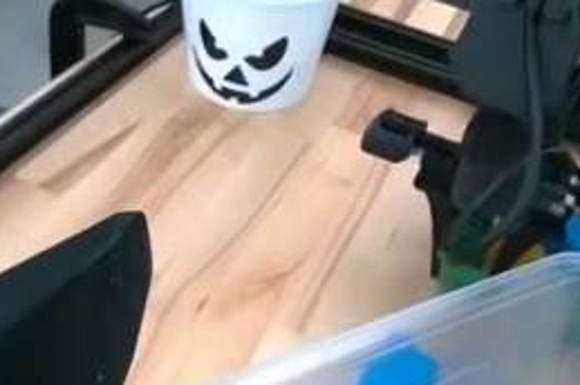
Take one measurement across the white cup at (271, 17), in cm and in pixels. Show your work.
Actual size ≈ 12.1 cm
Endpoints: (184, 17), (332, 17)
Apparent size = 332 - 184 = 148 px
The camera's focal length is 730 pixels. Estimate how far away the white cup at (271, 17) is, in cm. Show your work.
Depth = focal length × actual size / apparent size = 730 × 12.1 / 148 = 59.7 cm
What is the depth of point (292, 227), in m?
0.530
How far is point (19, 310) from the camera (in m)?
0.073
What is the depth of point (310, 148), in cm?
60.5
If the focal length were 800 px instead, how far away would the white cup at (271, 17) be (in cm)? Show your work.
Depth = focal length × actual size / apparent size = 800 × 12.1 / 148 = 65.4 cm
